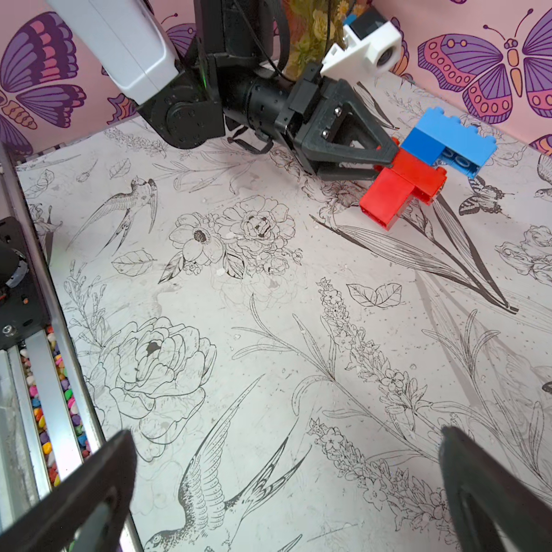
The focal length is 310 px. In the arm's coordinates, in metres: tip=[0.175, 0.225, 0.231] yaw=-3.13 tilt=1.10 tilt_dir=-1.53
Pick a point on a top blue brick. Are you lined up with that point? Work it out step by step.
Top blue brick: at (439, 139)
Going straight down, the gripper lands at: (299, 493)
Error right in the image: about 0.124 m
Error up in the image: about 0.223 m
Image right, in the arm's axes = (cos(yaw), sin(yaw)) = (cos(-3.13), sin(-3.13)) = (-1.000, -0.012)
Image up, in the arm's axes = (-sin(yaw), cos(yaw)) = (0.012, -1.000)
Move = error right * image right + error up * image up = 0.124 * (-1.000, -0.012) + 0.223 * (0.012, -1.000) = (-0.121, -0.224) m
Target = tip + move = (0.175, 0.225) + (-0.121, -0.224) = (0.054, 0.001) m
Length of the move = sqrt((-0.121)^2 + (-0.224)^2) = 0.255 m
Lined up (within 0.02 m)? 0.255 >= 0.02, so no
